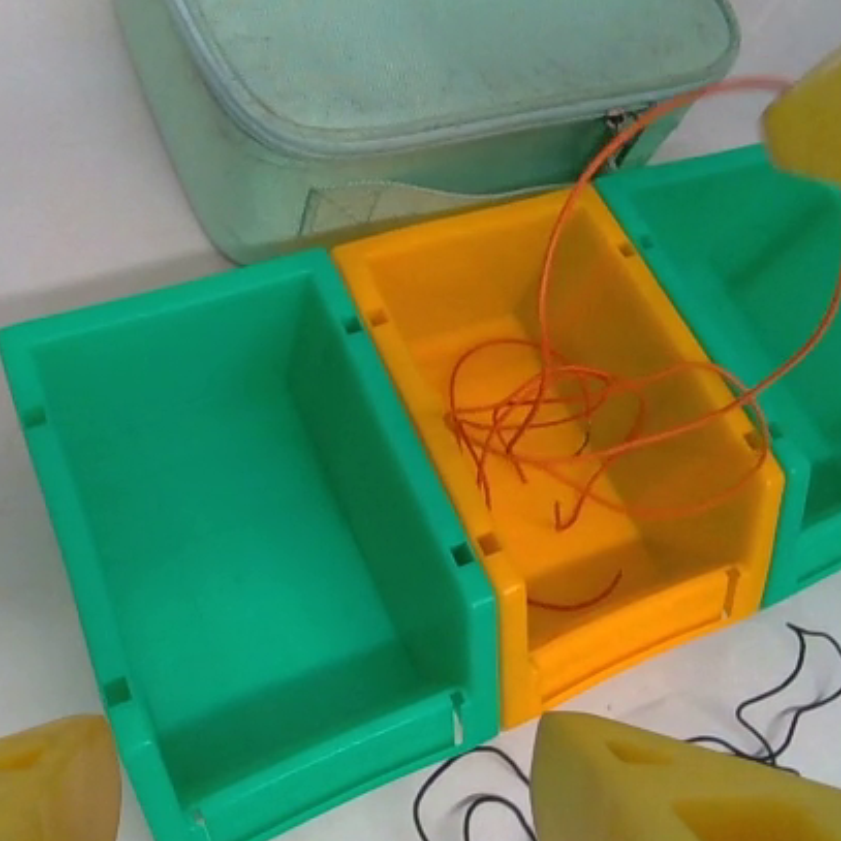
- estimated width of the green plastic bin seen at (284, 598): 12 centimetres.
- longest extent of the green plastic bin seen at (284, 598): 18 centimetres.
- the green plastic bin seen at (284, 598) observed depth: 32 centimetres.
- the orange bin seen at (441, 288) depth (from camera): 34 centimetres.
